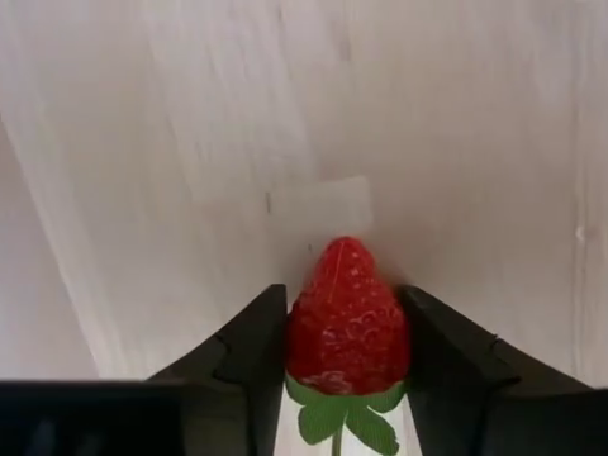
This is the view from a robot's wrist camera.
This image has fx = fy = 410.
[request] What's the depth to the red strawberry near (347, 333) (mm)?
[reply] 83 mm.
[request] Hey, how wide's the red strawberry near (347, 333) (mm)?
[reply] 24 mm.
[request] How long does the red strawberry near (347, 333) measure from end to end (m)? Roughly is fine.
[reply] 0.04 m.
